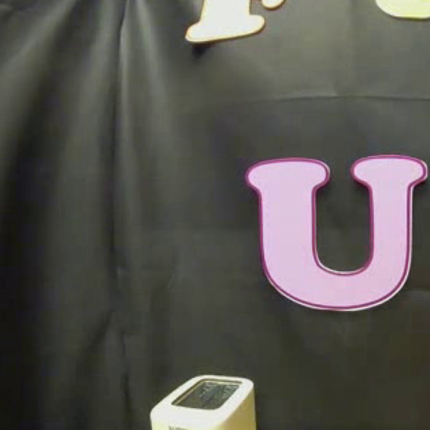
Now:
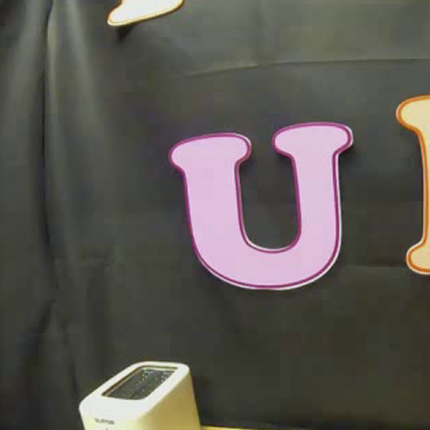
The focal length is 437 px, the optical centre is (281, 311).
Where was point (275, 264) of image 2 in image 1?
[344, 287]
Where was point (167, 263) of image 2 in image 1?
[232, 281]
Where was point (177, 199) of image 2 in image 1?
[250, 218]
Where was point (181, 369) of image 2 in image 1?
[245, 383]
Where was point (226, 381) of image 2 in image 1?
[283, 397]
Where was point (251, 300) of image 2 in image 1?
[316, 320]
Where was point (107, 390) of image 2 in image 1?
[175, 400]
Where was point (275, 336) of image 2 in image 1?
[340, 354]
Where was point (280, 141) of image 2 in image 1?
[358, 171]
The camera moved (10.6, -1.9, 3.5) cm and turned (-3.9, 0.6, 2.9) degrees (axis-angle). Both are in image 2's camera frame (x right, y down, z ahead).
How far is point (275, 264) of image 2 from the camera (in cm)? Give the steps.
Match in image 1: (344, 287)
Lens distortion: too large to triangulate
Depth by eye ≈ 68.1 cm
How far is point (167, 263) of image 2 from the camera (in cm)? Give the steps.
Match in image 1: (232, 281)
Lens distortion: too large to triangulate
Depth by eye ≈ 72.3 cm
